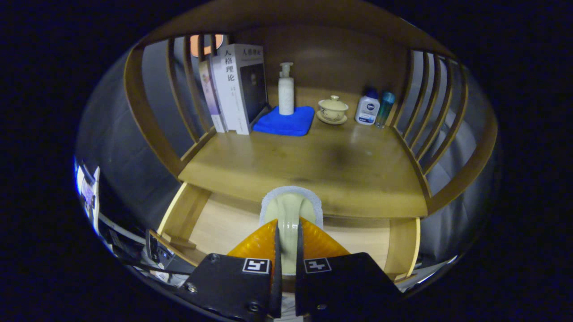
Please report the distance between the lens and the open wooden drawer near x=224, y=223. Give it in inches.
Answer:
11.3 inches
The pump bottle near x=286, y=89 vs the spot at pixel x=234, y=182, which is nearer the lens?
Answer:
the spot at pixel x=234, y=182
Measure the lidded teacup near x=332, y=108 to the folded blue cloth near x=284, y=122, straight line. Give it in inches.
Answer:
5.3 inches
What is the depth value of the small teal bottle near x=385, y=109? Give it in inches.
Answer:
13.1 inches
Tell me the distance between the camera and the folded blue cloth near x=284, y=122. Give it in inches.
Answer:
13.9 inches
